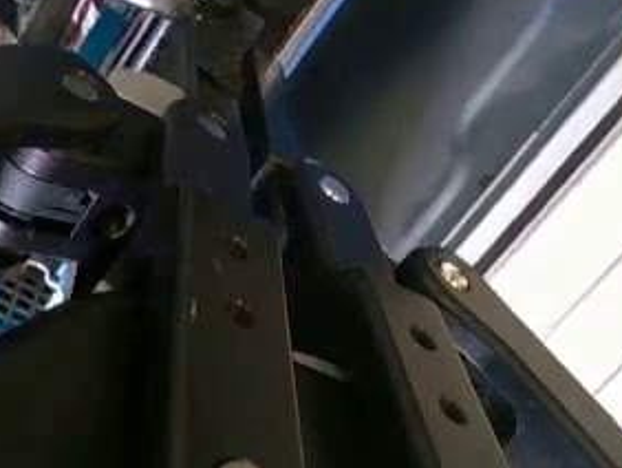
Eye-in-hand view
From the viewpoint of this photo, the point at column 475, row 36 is 8.4 in away.
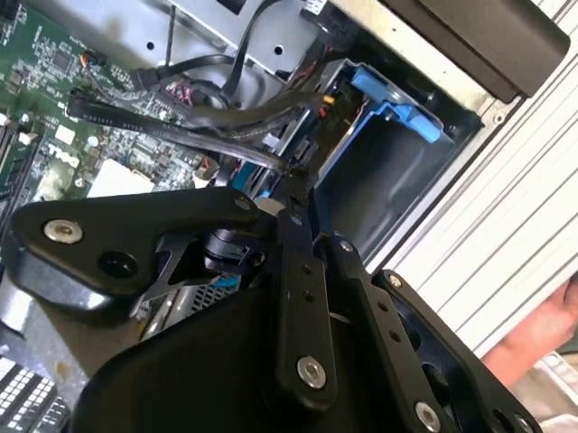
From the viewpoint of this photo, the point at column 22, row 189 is 12.2 in away.
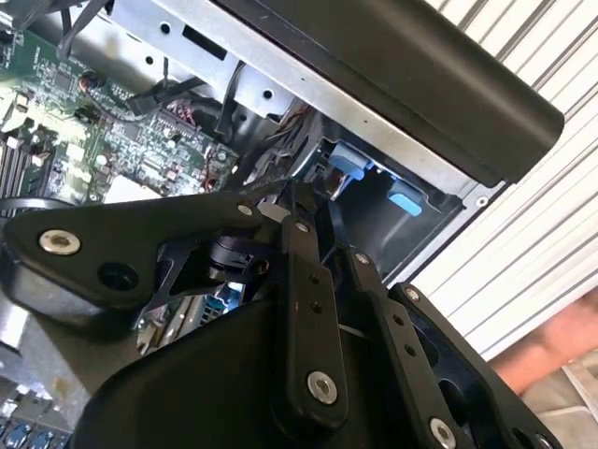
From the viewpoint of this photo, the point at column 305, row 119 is 8.3 in away.
